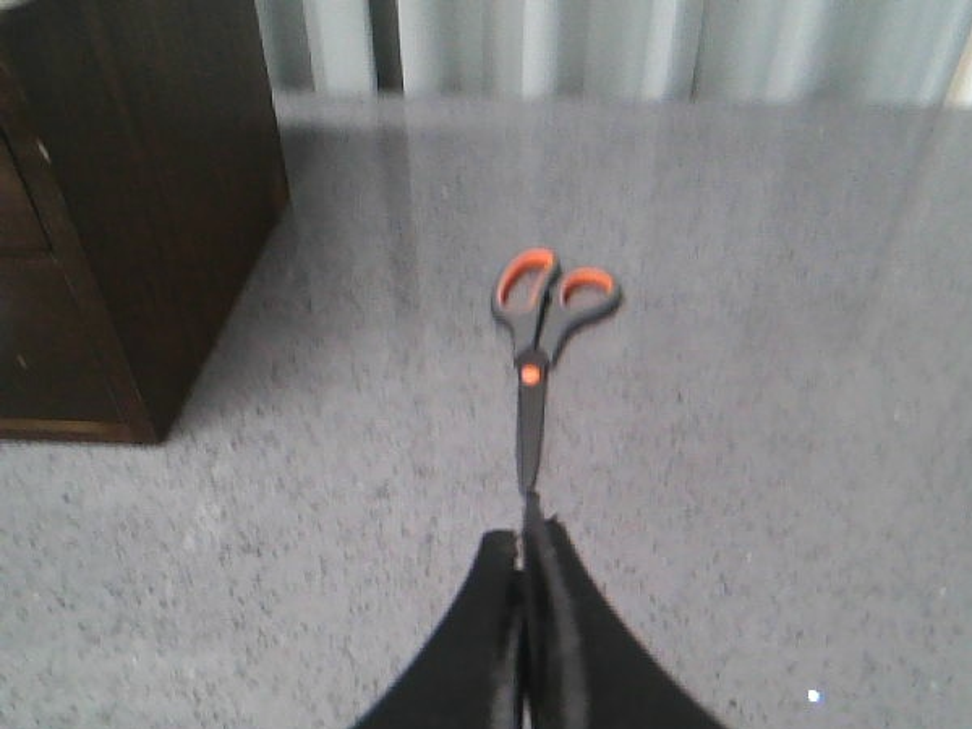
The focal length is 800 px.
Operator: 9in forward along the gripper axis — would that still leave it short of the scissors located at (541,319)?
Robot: Yes.
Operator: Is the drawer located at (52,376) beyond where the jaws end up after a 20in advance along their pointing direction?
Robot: No.
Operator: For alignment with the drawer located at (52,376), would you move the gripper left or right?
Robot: Should be left.
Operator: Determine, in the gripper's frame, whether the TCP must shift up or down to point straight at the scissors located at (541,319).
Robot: Go down.
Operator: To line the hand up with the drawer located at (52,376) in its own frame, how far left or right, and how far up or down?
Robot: It's 8.3in left and 2.3in down.
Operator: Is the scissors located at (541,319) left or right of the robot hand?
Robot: It's right for the scissors located at (541,319).
